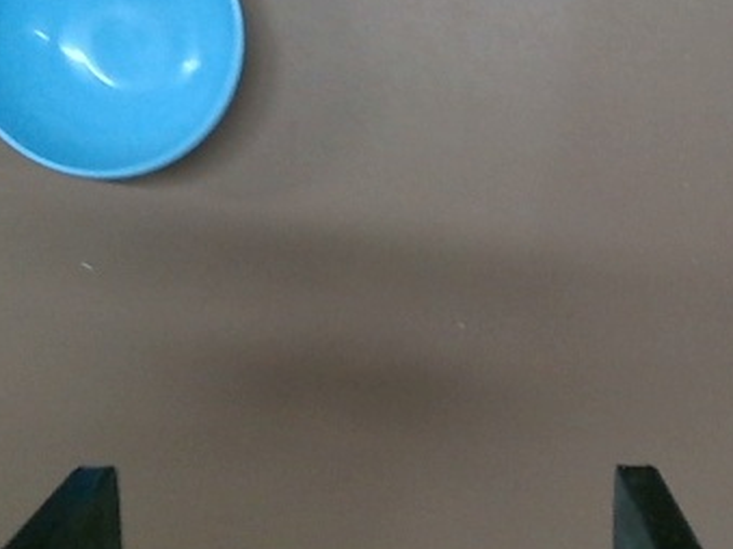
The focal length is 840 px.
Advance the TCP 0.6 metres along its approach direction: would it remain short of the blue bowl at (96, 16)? No
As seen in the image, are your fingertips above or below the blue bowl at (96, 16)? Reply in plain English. The fingertips appear below the blue bowl at (96, 16) in the image.
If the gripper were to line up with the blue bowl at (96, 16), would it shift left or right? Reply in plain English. Compared with the jaws, the blue bowl at (96, 16) is off to the left.
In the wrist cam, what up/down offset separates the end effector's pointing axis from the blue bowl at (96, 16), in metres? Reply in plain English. Aligning the fingers with the blue bowl at (96, 16), as seen in the wrist camera, takes a vertical move of 0.116 metres up.
